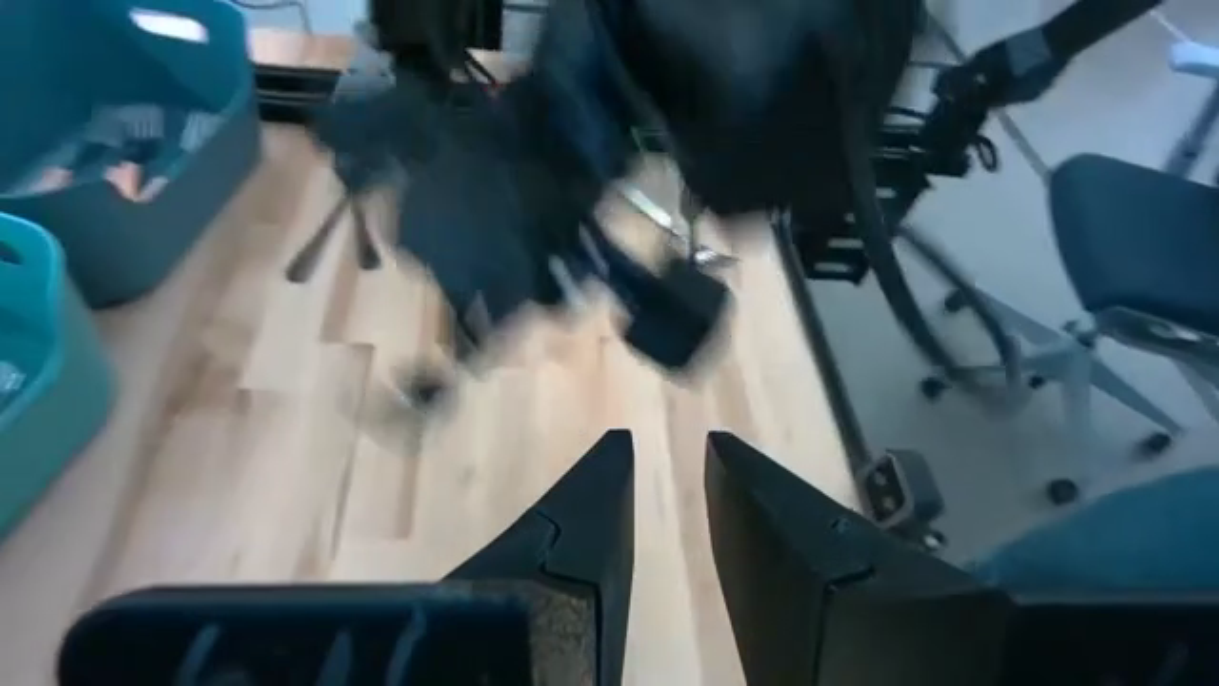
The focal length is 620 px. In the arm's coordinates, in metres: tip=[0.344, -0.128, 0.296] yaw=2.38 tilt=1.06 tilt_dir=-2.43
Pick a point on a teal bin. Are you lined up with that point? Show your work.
Teal bin: at (58, 374)
Going straight down, the gripper lands: below the picture
Offset right in the picture ≈ -0.291 m
Offset up in the picture ≈ 0.156 m
Picture right, in the arm's axes = (cos(yaw), sin(yaw)) = (cos(2.38), sin(2.38)) = (-0.724, 0.690)
Picture up, in the arm's axes = (-sin(yaw), cos(yaw)) = (-0.690, -0.724)
Move = offset right × picture right + offset up × picture up = -0.291 × (-0.724, 0.690) + 0.156 × (-0.690, -0.724) = (0.103, -0.314) m
New position = tip + move = (0.344, -0.128) + (0.103, -0.314) = (0.447, -0.442) m
Length of the move = √(0.103² + (-0.314)²) = 0.330 m
Lined up (within 0.02 m)? 0.330 ≥ 0.02, so no
